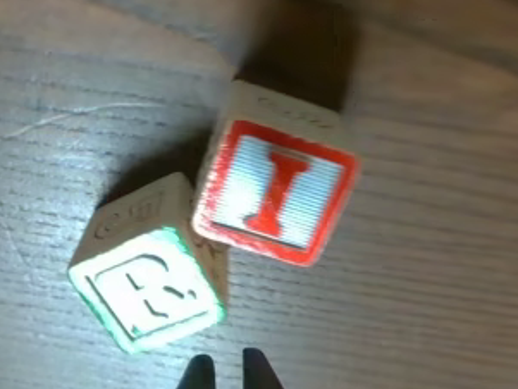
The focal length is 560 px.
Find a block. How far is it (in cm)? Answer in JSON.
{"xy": [145, 271], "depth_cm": 13.1}
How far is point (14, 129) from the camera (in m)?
0.15
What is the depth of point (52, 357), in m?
0.18
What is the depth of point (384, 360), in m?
0.18
